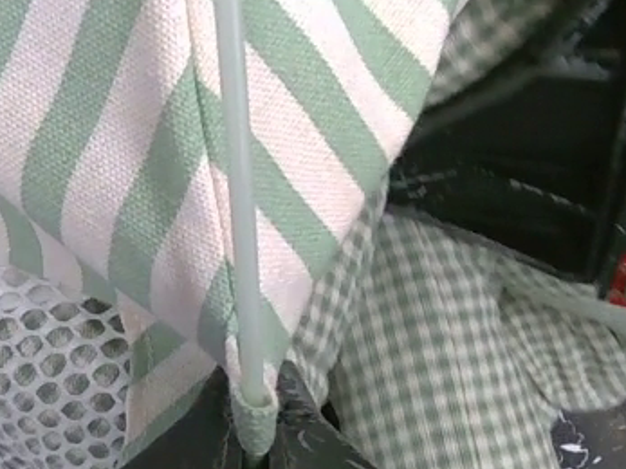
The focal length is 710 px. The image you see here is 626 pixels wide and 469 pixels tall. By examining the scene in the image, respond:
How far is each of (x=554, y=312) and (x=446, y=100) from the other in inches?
3.65

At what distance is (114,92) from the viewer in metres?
0.113

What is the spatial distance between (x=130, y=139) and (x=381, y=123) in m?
0.045

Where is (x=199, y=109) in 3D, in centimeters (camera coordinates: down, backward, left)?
(-1.9, -10.6, 1.7)

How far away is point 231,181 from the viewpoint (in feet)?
0.348

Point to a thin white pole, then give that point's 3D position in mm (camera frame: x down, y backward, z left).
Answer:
(228, 118), at (-17, -105, 13)

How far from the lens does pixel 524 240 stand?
0.668ft

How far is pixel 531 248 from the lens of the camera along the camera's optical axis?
203 millimetres

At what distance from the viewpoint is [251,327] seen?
109 millimetres

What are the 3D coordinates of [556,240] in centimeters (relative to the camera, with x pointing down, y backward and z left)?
(0.2, -19.7, -6.6)

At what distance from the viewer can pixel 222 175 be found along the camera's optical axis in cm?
10.7

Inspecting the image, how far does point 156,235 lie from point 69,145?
22mm

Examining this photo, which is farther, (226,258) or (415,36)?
(415,36)

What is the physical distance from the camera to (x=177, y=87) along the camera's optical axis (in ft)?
0.349

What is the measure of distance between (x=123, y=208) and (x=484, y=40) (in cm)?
10.8

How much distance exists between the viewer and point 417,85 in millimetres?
134

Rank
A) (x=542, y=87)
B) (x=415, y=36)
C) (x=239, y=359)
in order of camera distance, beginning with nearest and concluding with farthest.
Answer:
(x=239, y=359)
(x=415, y=36)
(x=542, y=87)

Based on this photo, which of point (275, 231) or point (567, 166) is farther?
point (567, 166)
